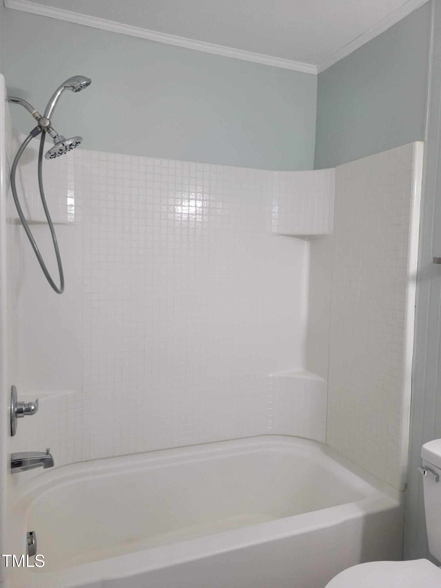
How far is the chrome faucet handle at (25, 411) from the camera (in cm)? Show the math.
Opposite edges: (13, 385), (13, 437)
True span ≈ 18.2 cm
Apparent span = 437 - 385 = 52 px
Focal length ≈ 440 px
Depth = focal length * true span / apparent span = 440 * 18.2 / 52 = 154.0 cm
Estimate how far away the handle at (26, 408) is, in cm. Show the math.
Opposite edges: (13, 385), (13, 437)
True span ≈ 18.2 cm
Apparent span = 437 - 385 = 52 px
Depth = focal length * true span / apparent span = 440 * 18.2 / 52 = 154.0 cm
